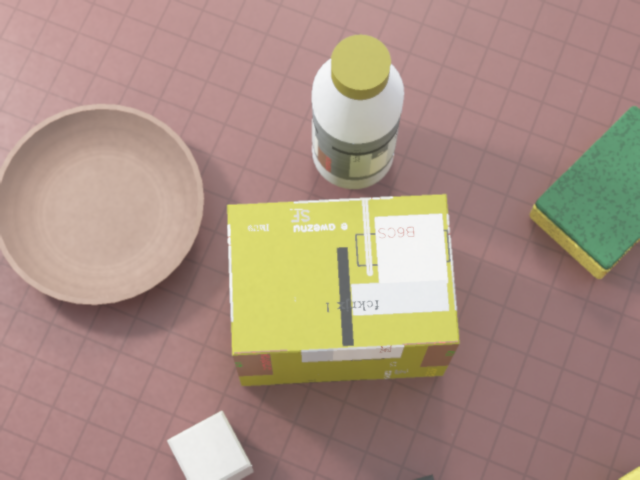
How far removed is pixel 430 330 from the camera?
2.044 feet

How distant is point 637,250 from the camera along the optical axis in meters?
0.723

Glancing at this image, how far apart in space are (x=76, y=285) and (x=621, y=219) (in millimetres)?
307

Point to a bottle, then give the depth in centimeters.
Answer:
(356,113), 64.2 centimeters

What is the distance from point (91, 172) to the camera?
73.1 centimetres

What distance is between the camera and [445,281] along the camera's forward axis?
2.069ft

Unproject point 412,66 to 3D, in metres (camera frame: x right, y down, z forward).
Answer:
(0.056, -0.104, 0.757)

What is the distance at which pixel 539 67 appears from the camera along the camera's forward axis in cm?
75.7

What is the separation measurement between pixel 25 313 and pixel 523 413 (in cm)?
28.4

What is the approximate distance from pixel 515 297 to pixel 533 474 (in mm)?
100

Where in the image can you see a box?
(341, 290)

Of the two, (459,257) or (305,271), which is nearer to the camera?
(305,271)

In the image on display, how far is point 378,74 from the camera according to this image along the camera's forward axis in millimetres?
622

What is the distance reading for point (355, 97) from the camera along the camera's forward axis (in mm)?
629

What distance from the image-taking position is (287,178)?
73.5cm

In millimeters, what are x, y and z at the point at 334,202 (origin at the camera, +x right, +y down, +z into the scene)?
(7, -19, 643)

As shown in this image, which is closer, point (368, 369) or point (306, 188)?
point (368, 369)

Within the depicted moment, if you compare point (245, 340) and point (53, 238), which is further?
point (53, 238)
